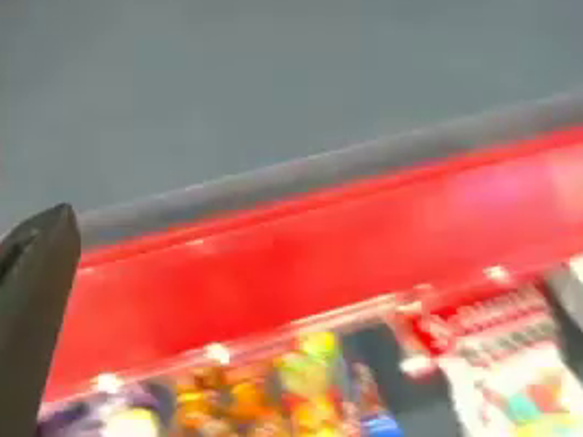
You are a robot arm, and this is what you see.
Prompt: From where this photo was taken, how far away is the spot at (411,363)? A rough figure will do.
Response: Around 58cm.

Prompt: From where this photo was taken, how far away is the spot at (180,119)? A rough figure will do.
Response: Around 21cm.

Prompt: From where this photo was taken, how far away is the spot at (429,363)? A rough figure will do.
Response: Around 57cm.

Prompt: From where this photo was taken, how far away is the spot at (536,71)? A rough figure will do.
Response: Around 21cm.

